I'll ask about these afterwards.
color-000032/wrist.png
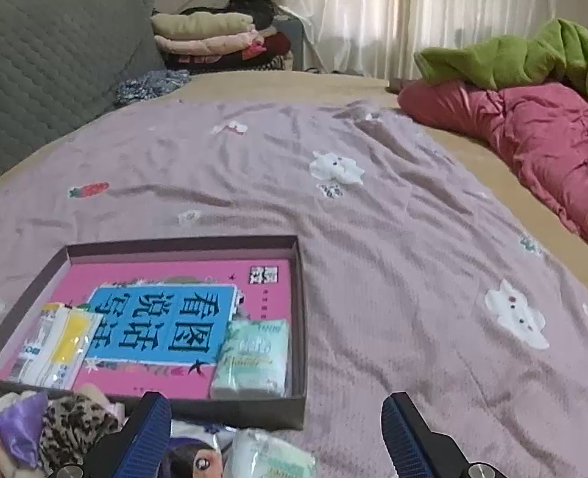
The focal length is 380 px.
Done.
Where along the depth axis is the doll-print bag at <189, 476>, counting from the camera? 19.0 centimetres
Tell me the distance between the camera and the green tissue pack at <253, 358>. 26.5 centimetres
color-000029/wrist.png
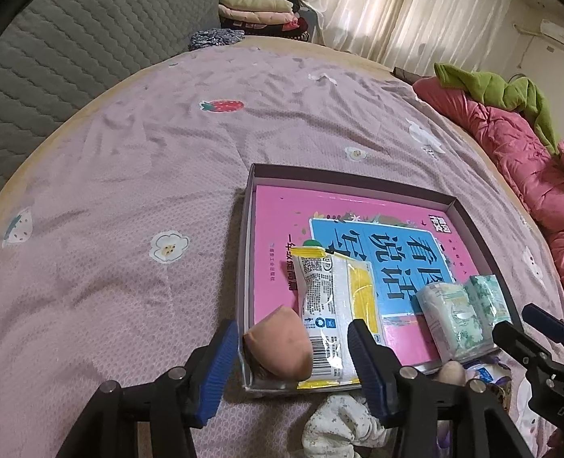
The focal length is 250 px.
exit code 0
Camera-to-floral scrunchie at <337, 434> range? 10.9 centimetres
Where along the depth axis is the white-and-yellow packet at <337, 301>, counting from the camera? 18.2 centimetres
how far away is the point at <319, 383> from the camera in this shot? 13.8 centimetres
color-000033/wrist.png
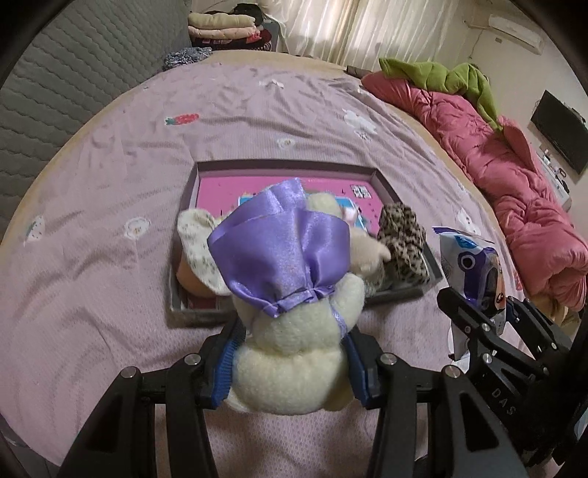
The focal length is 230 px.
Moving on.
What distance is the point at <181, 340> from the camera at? 17.8 centimetres
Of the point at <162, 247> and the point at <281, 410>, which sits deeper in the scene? The point at <162, 247>
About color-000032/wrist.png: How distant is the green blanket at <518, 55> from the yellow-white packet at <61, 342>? 114.7 centimetres
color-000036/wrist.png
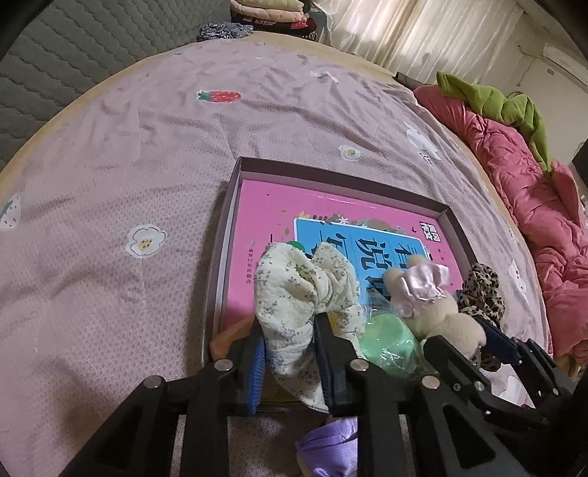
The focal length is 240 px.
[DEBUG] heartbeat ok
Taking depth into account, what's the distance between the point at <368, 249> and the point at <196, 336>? 18.2 centimetres
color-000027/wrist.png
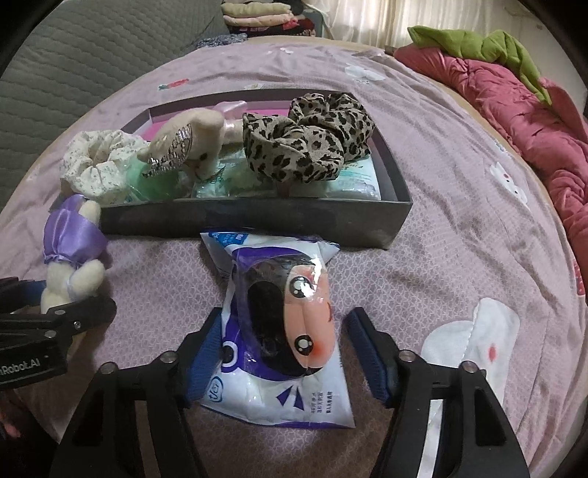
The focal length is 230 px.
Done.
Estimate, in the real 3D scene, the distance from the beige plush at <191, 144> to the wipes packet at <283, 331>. 9.7 centimetres
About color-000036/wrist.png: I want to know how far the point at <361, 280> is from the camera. 21.2 centimetres
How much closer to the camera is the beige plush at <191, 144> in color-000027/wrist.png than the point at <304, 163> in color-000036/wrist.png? 20.3 centimetres
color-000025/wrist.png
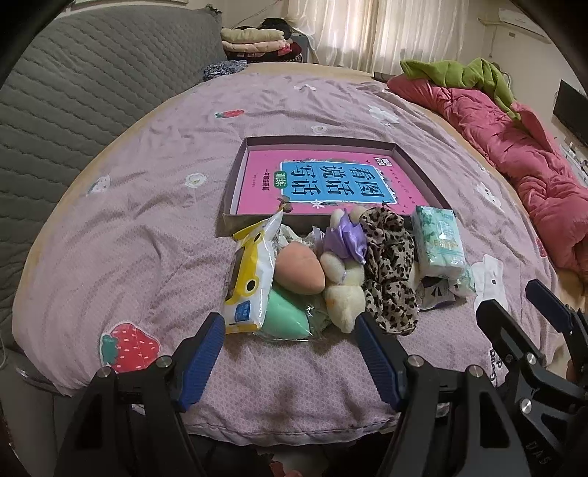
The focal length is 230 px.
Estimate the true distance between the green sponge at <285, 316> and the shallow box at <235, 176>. 21.9 centimetres
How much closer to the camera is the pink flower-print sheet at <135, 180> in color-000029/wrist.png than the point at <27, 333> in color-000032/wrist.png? 6.9 centimetres
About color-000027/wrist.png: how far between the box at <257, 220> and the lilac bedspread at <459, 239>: 15.7 centimetres
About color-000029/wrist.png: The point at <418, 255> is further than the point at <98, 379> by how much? 14.0 centimetres
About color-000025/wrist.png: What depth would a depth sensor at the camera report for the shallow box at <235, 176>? 30.3 centimetres
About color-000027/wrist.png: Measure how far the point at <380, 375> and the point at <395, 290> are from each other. 6.2 centimetres
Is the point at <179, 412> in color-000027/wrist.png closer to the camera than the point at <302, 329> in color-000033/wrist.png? Yes
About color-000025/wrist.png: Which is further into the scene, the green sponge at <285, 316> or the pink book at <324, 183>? The pink book
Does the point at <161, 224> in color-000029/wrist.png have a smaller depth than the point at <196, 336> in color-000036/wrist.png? No
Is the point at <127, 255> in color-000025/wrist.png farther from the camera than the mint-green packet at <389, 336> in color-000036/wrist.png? Yes
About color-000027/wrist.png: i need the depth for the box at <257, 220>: 12.2 centimetres
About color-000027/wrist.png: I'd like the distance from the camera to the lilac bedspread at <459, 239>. 14.6 centimetres
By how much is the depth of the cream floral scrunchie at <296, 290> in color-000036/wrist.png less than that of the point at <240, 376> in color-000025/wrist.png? 7.1 centimetres
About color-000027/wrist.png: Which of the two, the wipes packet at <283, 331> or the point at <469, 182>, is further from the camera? The point at <469, 182>
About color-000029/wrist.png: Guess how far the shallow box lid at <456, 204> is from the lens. 30.8 centimetres
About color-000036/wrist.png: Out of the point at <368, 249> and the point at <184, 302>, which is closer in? The point at <184, 302>
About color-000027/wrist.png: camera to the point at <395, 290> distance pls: 11.9 centimetres
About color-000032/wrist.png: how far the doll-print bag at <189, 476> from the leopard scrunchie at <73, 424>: 7.9 centimetres
